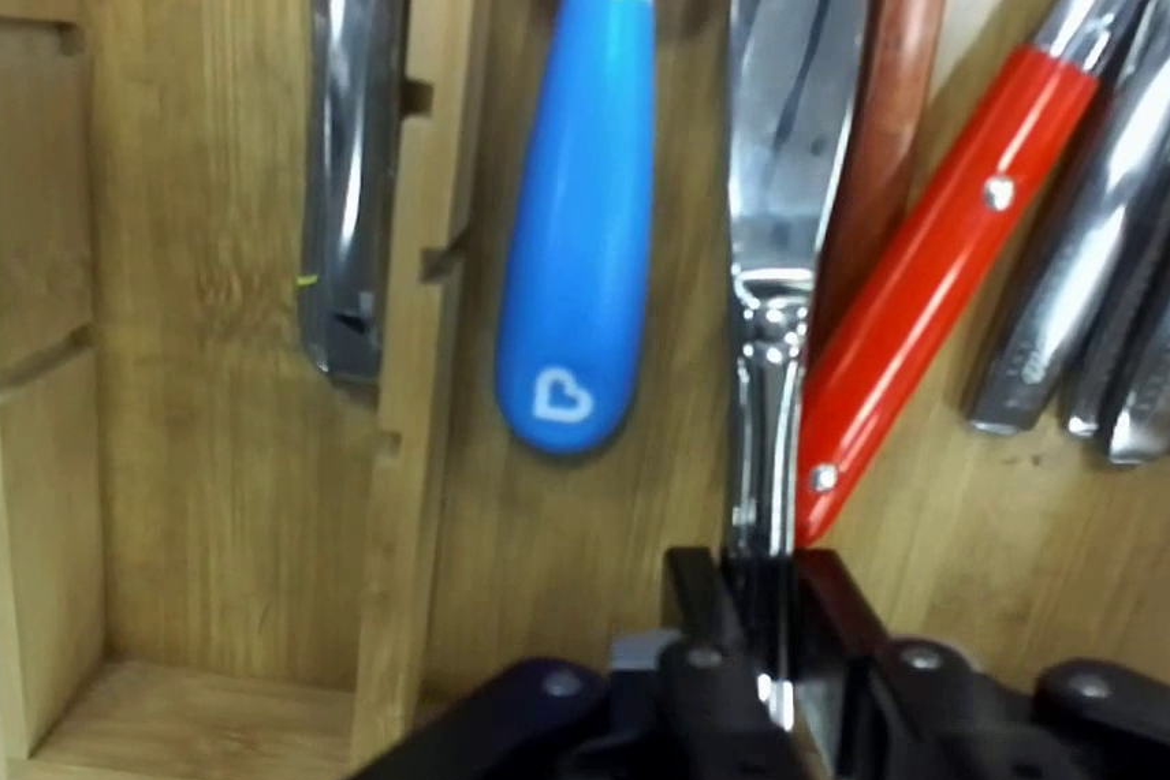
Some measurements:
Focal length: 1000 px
Operator: Suppose the planner mirrors the frame horizontally. Which side, left or right, holds the red handle at (928, 293)?
Robot: left
Operator: Is the blue handle at (576, 260)'s center x pixel coordinate less than the red handle at (928, 293)'s?
Robot: yes
